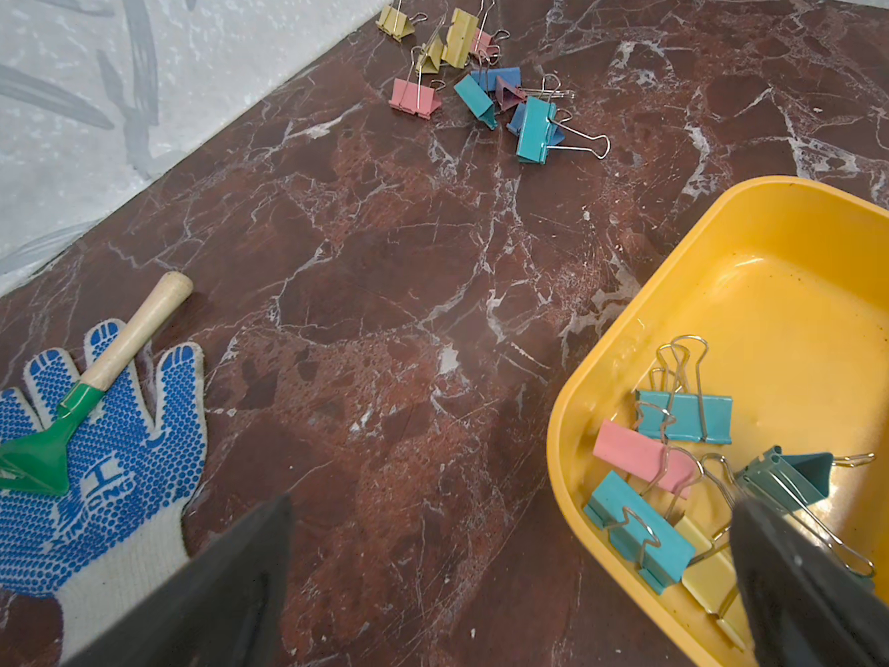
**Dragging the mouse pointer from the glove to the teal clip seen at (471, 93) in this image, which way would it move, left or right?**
Right

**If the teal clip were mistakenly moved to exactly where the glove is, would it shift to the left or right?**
Left

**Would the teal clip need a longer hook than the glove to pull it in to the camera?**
Yes

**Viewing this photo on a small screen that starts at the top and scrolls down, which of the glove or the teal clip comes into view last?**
The glove

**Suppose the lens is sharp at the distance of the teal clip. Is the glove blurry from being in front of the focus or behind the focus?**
In front of the focus

